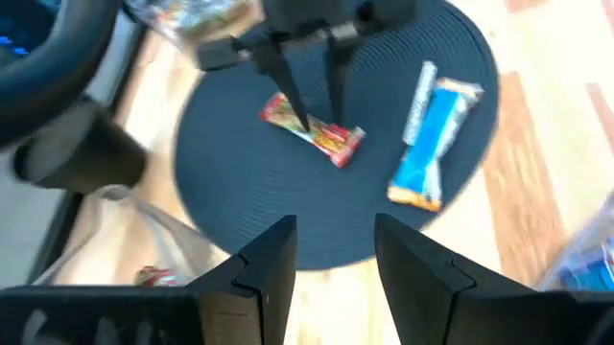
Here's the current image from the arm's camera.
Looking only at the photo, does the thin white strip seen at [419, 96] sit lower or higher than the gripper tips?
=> higher
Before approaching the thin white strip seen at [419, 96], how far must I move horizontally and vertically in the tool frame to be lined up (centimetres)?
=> right 10.1 centimetres, up 2.4 centimetres
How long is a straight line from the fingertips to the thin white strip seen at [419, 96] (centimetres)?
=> 25.0 centimetres
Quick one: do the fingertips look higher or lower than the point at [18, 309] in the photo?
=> higher
